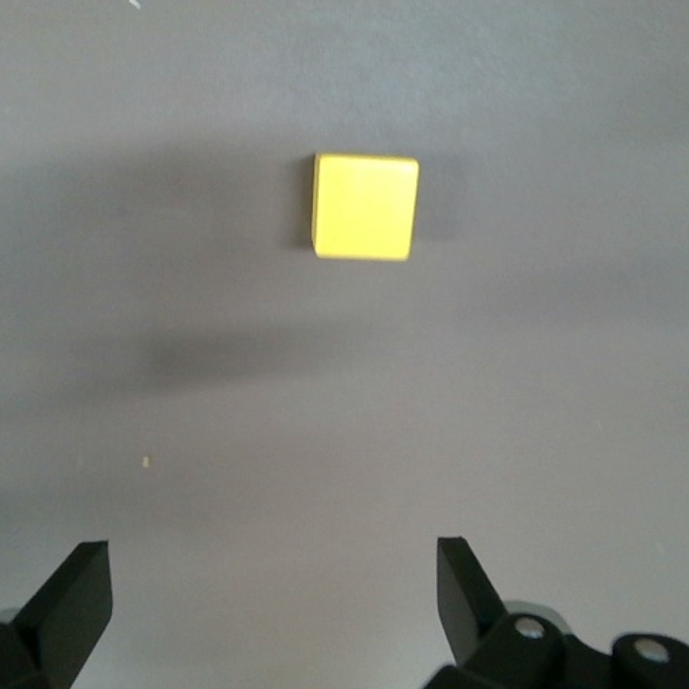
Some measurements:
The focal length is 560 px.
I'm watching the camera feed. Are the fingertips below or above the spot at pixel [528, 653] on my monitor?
above
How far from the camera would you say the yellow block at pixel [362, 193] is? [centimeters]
27.5
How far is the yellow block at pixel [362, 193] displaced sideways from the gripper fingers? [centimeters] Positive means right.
+3.8
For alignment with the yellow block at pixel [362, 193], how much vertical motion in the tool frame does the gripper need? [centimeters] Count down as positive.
-12.2
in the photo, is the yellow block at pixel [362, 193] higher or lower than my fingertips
higher
